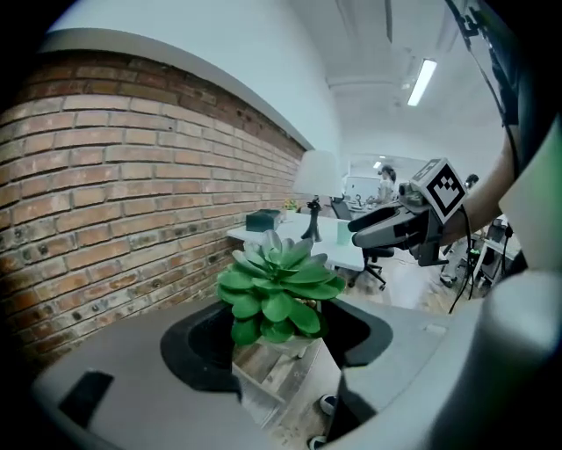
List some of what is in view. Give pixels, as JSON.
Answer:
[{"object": "succulent", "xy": [277, 286]}]

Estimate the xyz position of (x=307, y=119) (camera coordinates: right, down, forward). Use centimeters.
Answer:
(24.8, -95.2, 98.8)

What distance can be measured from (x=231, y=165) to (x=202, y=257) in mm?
484

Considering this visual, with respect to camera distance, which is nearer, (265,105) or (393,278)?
(265,105)

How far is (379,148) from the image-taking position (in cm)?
249.8

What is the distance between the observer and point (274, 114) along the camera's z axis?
2.204 feet

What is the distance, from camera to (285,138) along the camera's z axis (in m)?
1.008

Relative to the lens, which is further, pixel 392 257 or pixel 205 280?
pixel 392 257

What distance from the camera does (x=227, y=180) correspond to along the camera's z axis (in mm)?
633

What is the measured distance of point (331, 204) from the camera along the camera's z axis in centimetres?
149.6

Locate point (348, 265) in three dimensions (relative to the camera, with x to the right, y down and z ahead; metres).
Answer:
(0.217, 0.125, 0.389)

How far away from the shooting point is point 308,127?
3.400ft

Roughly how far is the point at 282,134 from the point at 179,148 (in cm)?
82.1

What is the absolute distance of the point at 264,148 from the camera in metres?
0.818

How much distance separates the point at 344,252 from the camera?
18.29 inches

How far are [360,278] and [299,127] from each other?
5.988 ft

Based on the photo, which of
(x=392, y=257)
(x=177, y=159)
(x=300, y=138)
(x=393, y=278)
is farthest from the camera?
(x=392, y=257)

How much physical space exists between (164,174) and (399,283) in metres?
2.460
